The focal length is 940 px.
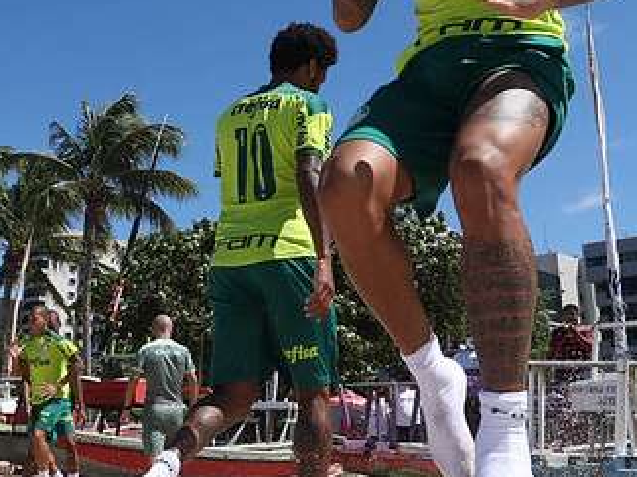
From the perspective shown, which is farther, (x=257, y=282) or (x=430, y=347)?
(x=257, y=282)

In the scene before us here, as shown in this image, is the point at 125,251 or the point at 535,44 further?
the point at 125,251

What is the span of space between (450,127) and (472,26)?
0.95ft

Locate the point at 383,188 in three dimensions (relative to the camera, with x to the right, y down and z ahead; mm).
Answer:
(175, -134, 2479)

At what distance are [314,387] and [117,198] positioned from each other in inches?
1272

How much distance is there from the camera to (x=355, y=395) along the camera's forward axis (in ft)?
59.9

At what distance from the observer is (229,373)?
4.24 m

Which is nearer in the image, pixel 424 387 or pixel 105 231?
pixel 424 387

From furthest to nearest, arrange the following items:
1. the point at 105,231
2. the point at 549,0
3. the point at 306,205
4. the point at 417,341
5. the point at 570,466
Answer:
the point at 105,231 → the point at 570,466 → the point at 306,205 → the point at 417,341 → the point at 549,0

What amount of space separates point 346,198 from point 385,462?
7.25 m

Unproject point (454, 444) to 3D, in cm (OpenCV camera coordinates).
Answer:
(39, 59, 269)

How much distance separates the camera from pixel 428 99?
8.68ft

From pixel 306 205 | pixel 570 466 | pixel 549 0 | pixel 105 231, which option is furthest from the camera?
pixel 105 231

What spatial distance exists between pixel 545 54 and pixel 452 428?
3.62 ft

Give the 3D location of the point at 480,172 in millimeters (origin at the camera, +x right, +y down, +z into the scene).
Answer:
(404, -165, 2314)

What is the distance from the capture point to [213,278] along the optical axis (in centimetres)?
443

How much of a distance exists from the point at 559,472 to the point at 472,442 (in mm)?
5087

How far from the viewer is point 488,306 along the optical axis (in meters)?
2.42

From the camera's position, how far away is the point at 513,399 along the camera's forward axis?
7.90 ft

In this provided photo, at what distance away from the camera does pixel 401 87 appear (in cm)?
270

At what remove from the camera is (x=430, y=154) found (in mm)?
2627

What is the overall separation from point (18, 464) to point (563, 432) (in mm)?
8111

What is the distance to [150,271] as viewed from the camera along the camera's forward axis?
34.2 metres
